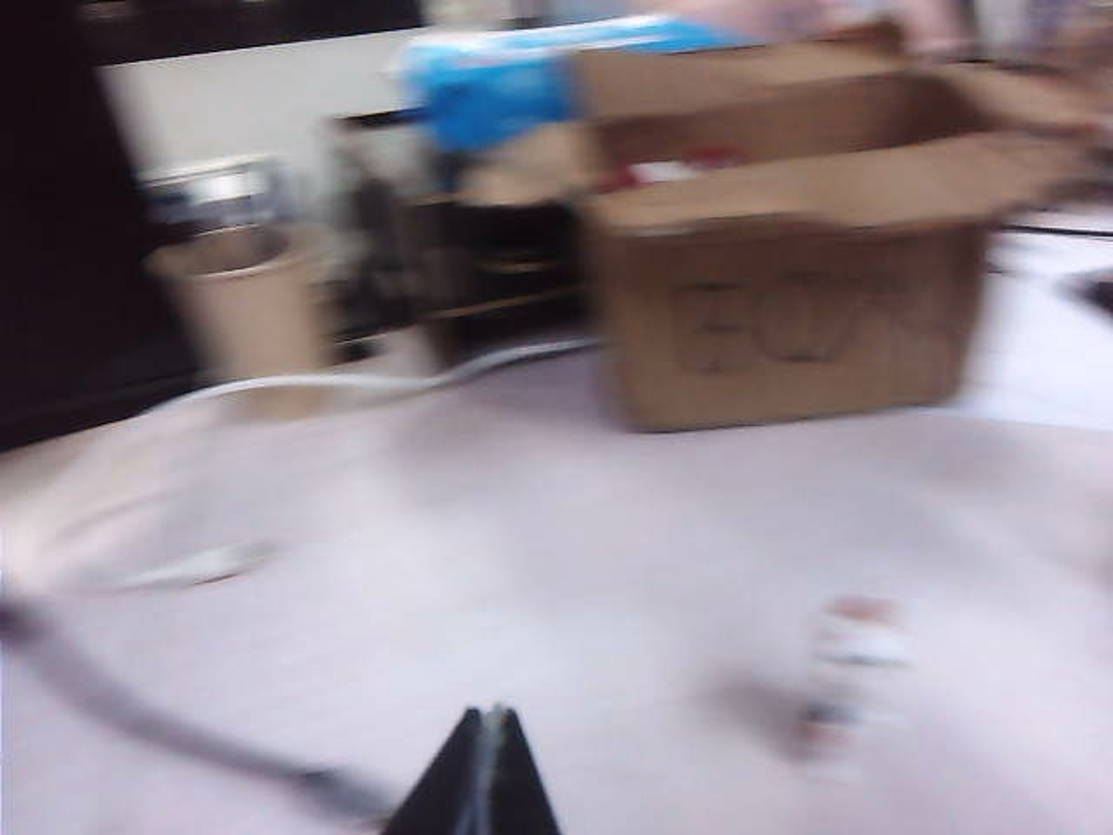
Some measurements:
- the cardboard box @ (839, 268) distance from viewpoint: 364 mm
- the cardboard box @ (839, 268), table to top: 151 mm
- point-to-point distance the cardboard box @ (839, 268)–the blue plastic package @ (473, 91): 216 mm
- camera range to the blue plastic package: 428 mm
